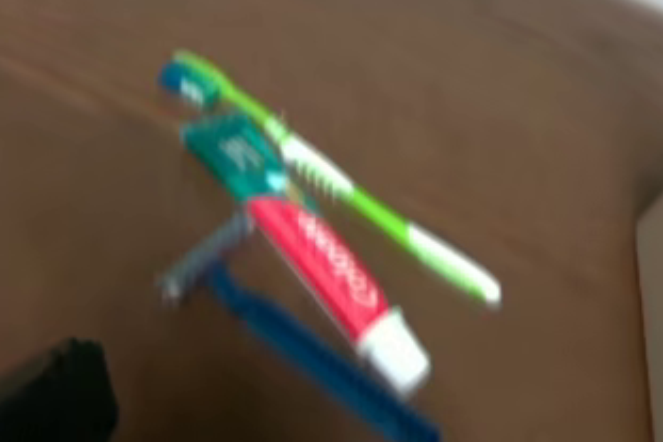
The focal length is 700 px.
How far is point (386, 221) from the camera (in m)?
0.310
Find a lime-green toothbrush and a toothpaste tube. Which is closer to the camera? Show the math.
Lime-green toothbrush: at (192, 77), depth ≈ 32.4 cm
Toothpaste tube: at (305, 242), depth ≈ 27.1 cm
Comparison: 27.1 < 32.4
Closer: toothpaste tube
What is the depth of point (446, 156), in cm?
36.8
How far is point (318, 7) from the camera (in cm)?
41.7
